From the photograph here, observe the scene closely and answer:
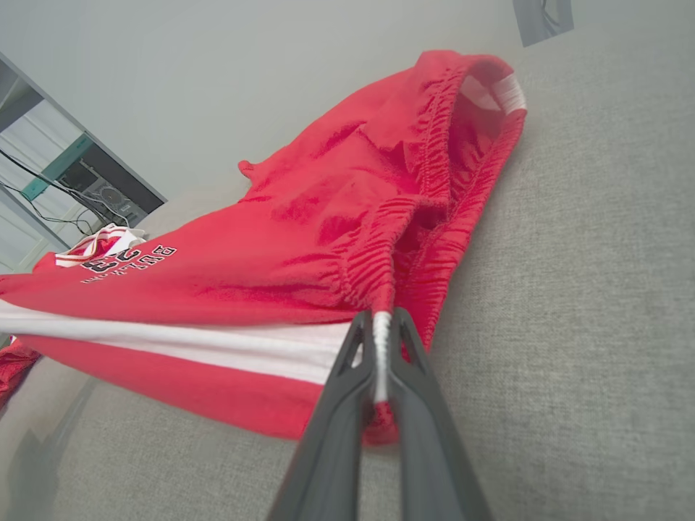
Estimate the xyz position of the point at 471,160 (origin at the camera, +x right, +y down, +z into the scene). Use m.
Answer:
(0.063, -0.051, 0.179)

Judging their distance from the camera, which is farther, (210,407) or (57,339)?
(57,339)

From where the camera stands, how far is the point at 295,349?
0.442 ft

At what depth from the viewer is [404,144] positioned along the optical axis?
17.7 centimetres

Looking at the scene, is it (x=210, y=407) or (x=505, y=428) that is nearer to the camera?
(x=505, y=428)

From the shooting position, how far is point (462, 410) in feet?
0.40

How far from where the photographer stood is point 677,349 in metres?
0.10

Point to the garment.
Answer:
[321, 245]

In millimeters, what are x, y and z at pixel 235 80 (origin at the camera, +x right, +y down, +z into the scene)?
(-212, -342, 692)

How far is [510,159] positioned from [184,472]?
23.6cm

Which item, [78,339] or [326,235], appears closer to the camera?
[326,235]

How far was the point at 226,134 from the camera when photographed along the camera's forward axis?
31.54 inches

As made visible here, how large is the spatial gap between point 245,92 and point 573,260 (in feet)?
2.35

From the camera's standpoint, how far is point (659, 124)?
0.16 metres

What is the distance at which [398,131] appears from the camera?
0.602 ft

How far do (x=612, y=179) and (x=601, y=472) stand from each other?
123 millimetres

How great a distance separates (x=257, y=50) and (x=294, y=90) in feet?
0.29

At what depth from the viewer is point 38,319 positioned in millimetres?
216
